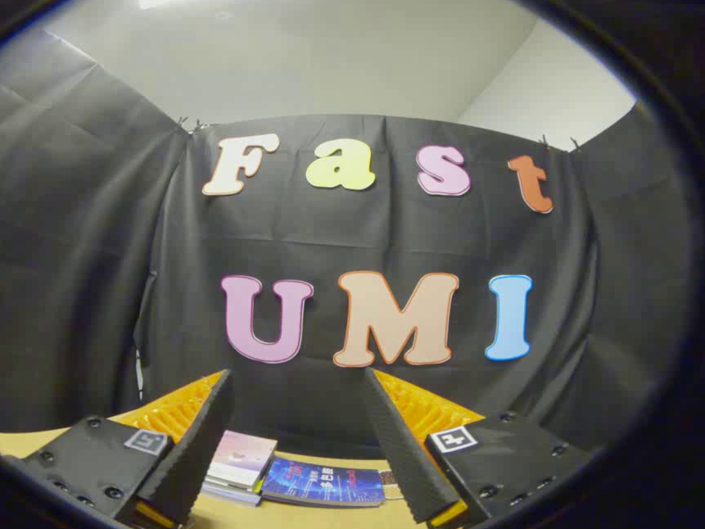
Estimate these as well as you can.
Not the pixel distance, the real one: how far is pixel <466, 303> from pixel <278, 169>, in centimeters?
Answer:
94.6 centimeters or so.
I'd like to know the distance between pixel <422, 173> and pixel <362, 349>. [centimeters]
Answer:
roughly 78.1 centimeters
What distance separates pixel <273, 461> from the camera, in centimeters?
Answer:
Its depth is about 46.7 centimeters.
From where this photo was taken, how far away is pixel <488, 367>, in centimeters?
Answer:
The depth is 72.4 centimeters.
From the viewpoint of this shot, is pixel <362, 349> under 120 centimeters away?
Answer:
Yes.
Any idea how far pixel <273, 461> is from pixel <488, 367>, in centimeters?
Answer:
Just about 69.4 centimeters.
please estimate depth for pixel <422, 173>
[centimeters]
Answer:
It's 99.6 centimeters away.
